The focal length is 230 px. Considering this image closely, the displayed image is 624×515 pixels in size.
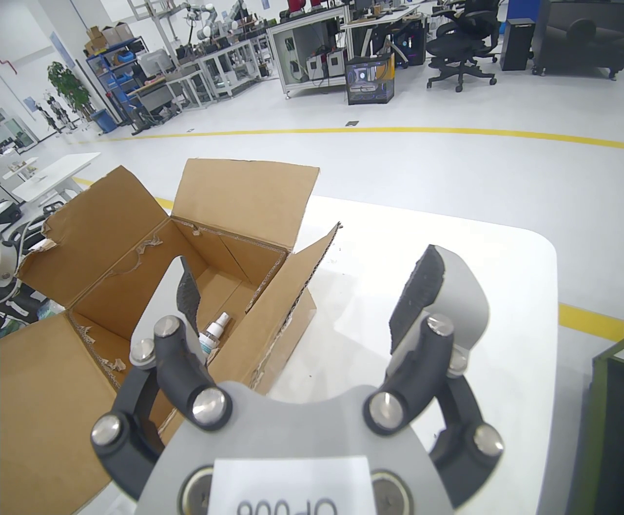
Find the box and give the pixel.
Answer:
[98, 235]

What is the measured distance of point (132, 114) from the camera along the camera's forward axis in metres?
4.180

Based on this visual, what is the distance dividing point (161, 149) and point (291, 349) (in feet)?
12.595

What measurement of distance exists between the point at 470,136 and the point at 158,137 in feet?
13.892

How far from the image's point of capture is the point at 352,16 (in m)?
2.378

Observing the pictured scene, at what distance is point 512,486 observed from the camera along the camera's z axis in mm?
215

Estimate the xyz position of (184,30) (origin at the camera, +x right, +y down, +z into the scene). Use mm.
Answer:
(-2312, -4284, 4235)

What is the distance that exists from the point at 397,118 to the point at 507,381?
2432 mm

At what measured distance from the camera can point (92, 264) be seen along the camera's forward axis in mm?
377

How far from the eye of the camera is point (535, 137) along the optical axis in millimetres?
1512

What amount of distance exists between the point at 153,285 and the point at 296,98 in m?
3.596

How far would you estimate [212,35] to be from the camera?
12.536 feet

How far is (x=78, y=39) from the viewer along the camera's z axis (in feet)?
13.144

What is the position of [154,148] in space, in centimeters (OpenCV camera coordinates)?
(-218.7, -148.8, 334.2)

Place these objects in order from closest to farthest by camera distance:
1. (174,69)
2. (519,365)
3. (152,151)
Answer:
(519,365) < (152,151) < (174,69)

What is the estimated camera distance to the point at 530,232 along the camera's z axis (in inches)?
15.81

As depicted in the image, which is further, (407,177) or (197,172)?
(407,177)

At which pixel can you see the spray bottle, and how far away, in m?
(215, 332), 0.412 m

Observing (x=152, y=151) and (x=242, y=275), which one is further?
(x=152, y=151)
